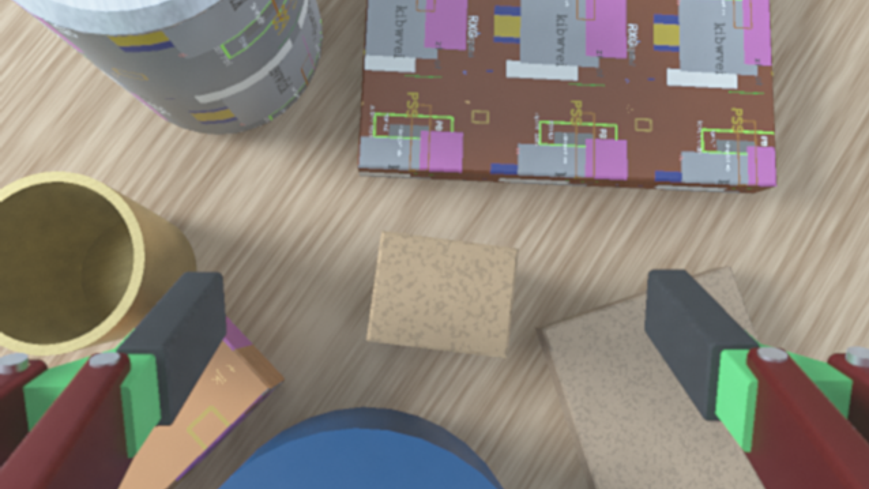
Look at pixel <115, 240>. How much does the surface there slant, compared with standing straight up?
approximately 90°
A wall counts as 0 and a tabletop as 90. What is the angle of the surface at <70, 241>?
approximately 3°
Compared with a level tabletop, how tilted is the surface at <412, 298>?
approximately 0°
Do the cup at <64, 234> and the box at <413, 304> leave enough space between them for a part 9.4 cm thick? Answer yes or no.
no
